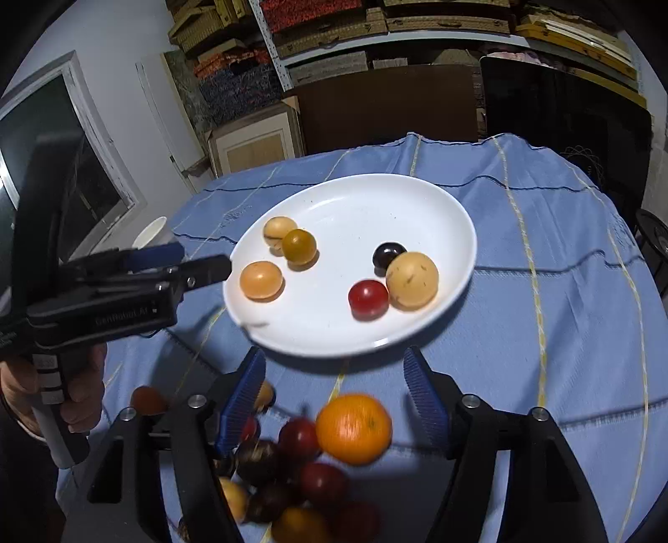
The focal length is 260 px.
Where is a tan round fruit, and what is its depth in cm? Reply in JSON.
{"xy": [411, 277], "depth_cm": 18.4}
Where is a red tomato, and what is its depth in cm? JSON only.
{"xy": [367, 296], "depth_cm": 19.5}
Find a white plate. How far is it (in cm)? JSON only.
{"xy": [353, 214], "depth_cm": 31.5}
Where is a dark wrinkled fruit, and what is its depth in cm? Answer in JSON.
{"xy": [256, 457], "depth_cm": 13.8}
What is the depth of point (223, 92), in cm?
111.8
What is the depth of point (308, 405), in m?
0.180
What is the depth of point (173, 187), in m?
1.206
